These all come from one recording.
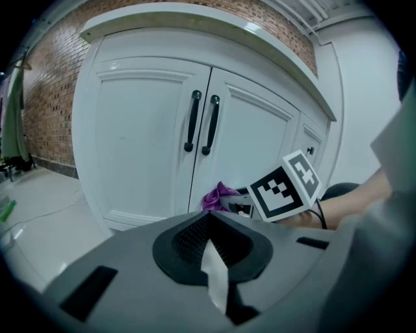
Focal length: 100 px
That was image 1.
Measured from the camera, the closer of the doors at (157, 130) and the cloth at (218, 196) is the doors.
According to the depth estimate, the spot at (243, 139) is 0.219 m from the camera.
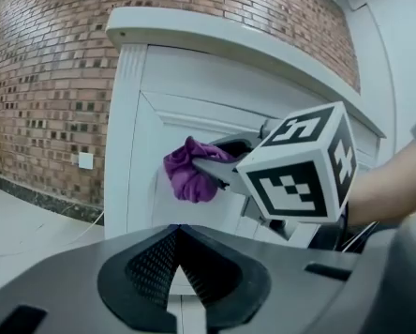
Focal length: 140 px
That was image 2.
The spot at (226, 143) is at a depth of 0.217 m.
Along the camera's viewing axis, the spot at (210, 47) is 0.198 m out.
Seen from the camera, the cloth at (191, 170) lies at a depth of 0.228 m.
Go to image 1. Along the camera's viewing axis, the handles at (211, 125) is 0.169 m out.
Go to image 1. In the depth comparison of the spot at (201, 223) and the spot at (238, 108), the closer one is the spot at (201, 223).
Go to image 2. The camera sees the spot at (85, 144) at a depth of 0.571 m.
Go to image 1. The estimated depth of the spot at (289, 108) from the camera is 0.210 m.
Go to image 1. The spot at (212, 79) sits 0.161 m from the camera.
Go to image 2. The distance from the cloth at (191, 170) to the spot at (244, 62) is 0.226 m.
